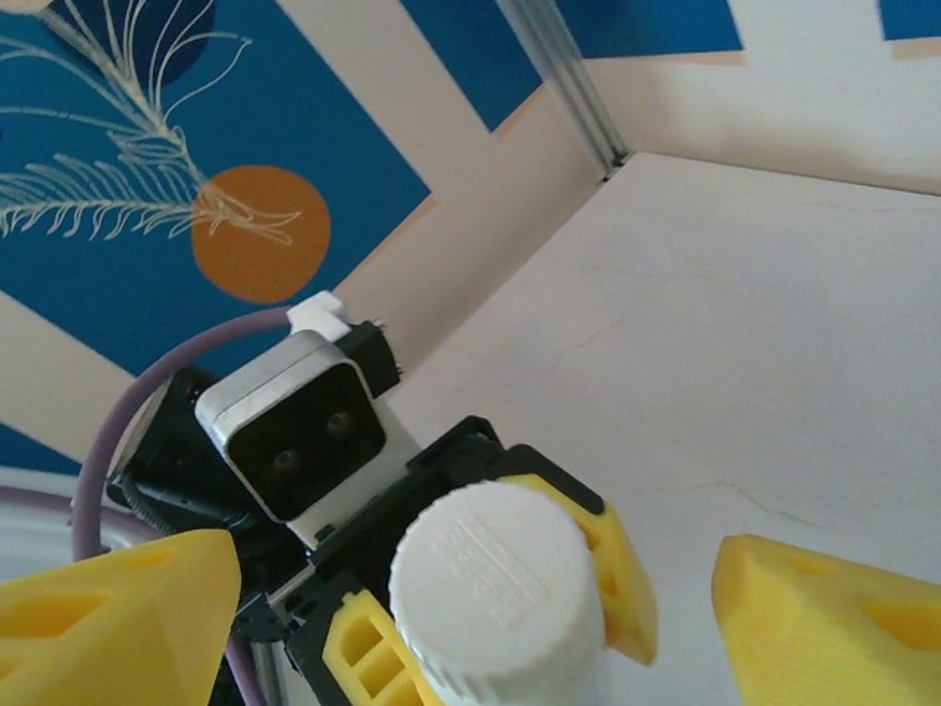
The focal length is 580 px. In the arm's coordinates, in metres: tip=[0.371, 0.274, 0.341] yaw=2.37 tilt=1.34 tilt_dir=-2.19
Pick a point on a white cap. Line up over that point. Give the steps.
White cap: pixel (494, 602)
Going straight down, the gripper lands at: (528, 598)
Offset right in the image ≈ -0.006 m
Offset up in the image ≈ 0.001 m
Image right, in the arm's axes = (cos(yaw), sin(yaw)) = (cos(2.37), sin(2.37)) = (-0.717, 0.697)
Image up, in the arm's axes = (-sin(yaw), cos(yaw)) = (-0.697, -0.717)
Move = offset right × image right + offset up × image up = -0.006 × (-0.717, 0.697) + 0.001 × (-0.697, -0.717) = (0.004, -0.005) m
Target = tip + move = (0.371, 0.274) + (0.004, -0.005) = (0.375, 0.269) m
Distance to move = √(0.004² + (-0.005)²) = 0.006 m
Lined up before moving (within 0.02 m)? 0.006 < 0.02, so yes
